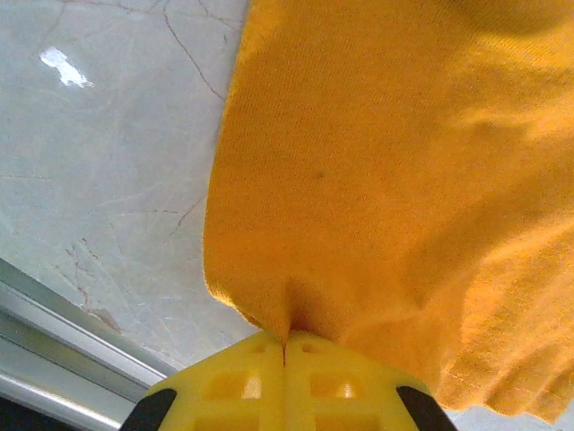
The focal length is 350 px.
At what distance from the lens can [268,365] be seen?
0.233 feet

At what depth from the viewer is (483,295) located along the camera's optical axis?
0.366 feet

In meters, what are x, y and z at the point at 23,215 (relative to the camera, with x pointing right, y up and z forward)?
(-0.061, 0.000, 0.082)

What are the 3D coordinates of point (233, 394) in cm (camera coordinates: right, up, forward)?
(-1.0, -3.7, 7.2)

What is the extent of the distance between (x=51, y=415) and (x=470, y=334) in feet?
0.479

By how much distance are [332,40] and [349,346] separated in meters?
0.080

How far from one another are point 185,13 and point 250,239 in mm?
50

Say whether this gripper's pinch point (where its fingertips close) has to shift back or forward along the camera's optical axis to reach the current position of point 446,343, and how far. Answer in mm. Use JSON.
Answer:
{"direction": "forward", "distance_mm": 25}

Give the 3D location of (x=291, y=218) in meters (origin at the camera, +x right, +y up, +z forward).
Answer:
(0.002, 0.000, 0.087)

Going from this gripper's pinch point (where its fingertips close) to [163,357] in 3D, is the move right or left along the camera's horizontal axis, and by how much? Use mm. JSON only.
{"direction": "left", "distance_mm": 38}

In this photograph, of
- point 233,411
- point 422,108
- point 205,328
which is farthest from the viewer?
point 205,328

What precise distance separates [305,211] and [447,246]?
0.042 meters

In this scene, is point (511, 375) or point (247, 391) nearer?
point (247, 391)

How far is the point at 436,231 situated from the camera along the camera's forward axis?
0.095 m

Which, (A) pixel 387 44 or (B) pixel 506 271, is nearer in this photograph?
(A) pixel 387 44

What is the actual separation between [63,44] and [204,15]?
2.7 cm

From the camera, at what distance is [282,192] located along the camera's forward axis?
0.084 m

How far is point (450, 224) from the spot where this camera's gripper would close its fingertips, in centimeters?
5.6

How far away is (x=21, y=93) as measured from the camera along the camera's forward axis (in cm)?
6.9

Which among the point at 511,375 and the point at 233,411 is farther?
the point at 511,375

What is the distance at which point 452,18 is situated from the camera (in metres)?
0.070

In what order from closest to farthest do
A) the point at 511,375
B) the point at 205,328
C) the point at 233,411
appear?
1. the point at 233,411
2. the point at 205,328
3. the point at 511,375

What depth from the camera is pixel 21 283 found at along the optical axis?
10.2 cm

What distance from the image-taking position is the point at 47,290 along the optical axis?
10.6 cm

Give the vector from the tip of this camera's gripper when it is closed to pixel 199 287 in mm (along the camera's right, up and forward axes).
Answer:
(-24, 15, 6)

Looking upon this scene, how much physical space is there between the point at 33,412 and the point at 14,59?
0.113 meters

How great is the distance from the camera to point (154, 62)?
0.069m
